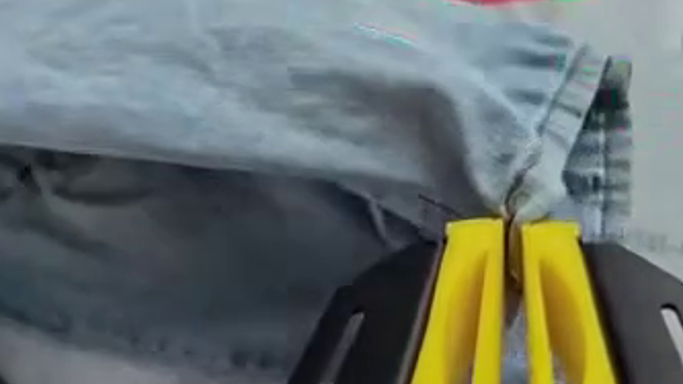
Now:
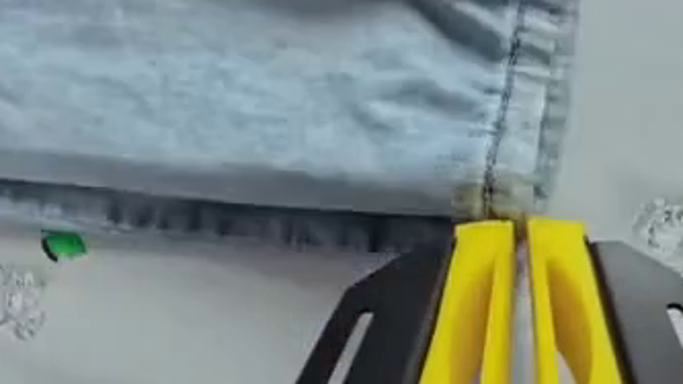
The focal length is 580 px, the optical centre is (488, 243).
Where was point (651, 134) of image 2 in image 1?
out of view
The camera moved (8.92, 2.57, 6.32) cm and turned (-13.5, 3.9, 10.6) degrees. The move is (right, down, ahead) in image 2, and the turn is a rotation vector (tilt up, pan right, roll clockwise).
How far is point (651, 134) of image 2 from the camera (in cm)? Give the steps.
Match in image 1: out of view, so can't triangulate
Depth by eye ≈ 24.8 cm
